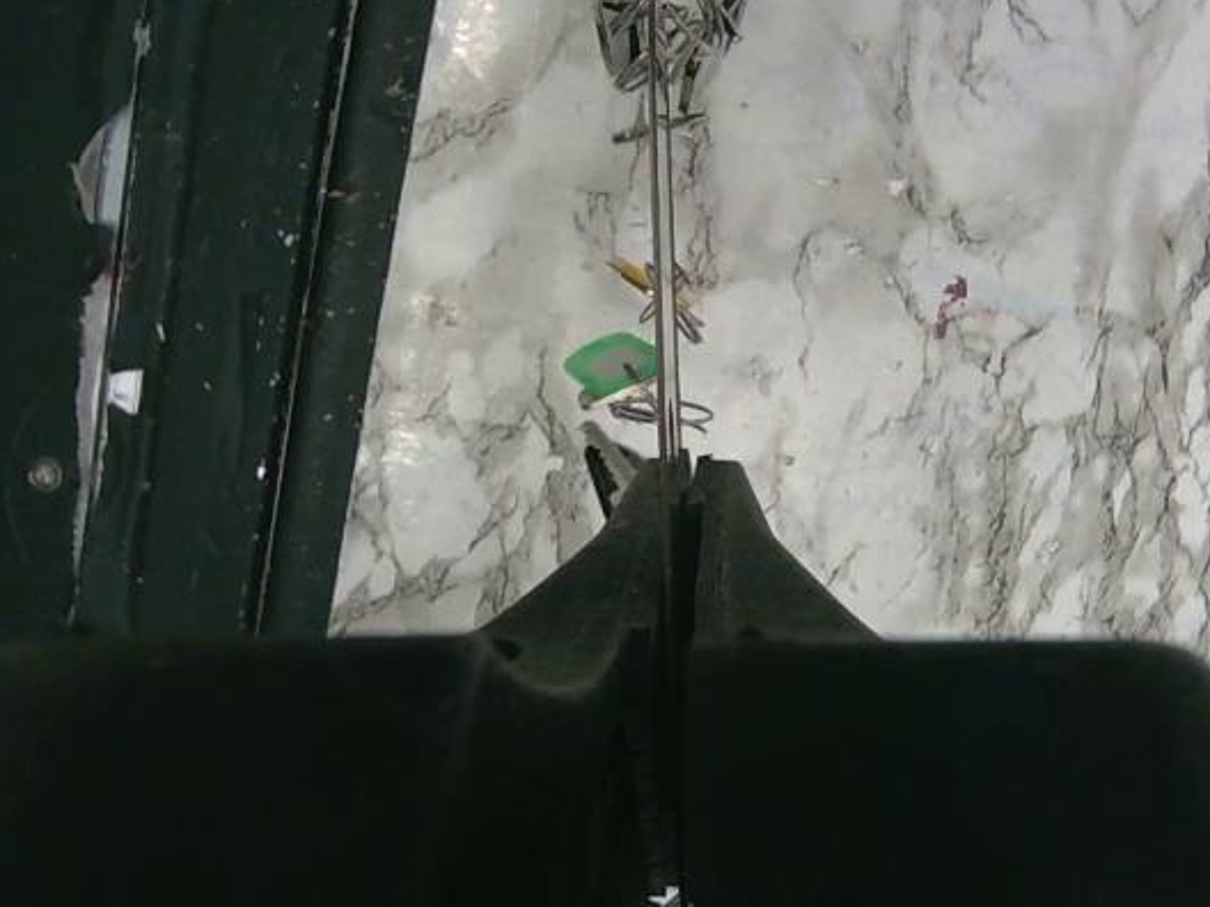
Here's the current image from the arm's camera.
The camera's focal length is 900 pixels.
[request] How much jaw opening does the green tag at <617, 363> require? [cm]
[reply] About 2.2 cm across.
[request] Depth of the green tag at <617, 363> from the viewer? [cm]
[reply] About 33.9 cm from the camera.
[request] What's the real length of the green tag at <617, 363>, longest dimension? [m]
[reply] Roughly 0.033 m at its longest.
